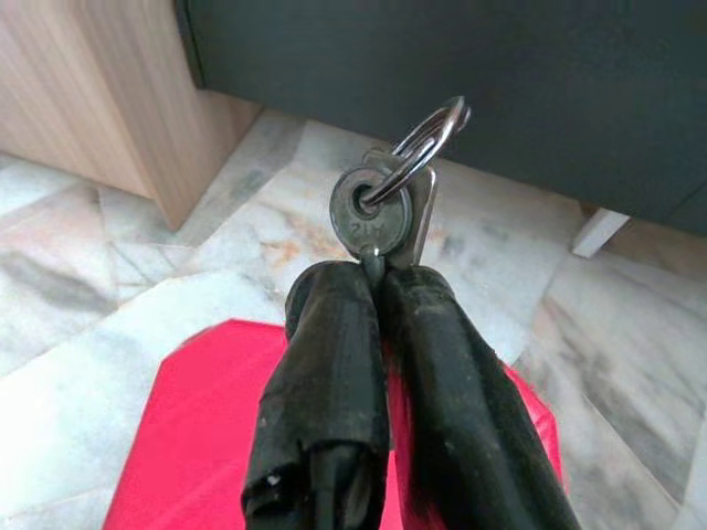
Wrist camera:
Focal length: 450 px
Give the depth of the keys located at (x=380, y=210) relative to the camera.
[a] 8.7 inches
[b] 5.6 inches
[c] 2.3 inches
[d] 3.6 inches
[d] 3.6 inches
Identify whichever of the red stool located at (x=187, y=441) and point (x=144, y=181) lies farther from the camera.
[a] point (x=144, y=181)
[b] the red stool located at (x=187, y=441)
[a] point (x=144, y=181)
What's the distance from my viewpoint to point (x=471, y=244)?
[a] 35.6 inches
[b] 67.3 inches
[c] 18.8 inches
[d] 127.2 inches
[a] 35.6 inches
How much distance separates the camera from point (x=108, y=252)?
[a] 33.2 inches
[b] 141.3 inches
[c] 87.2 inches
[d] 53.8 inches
[a] 33.2 inches
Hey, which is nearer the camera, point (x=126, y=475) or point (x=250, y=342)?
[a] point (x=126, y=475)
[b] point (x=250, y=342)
[a] point (x=126, y=475)
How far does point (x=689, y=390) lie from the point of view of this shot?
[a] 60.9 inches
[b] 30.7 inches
[b] 30.7 inches
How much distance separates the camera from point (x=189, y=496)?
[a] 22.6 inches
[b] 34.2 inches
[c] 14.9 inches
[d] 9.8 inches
[d] 9.8 inches
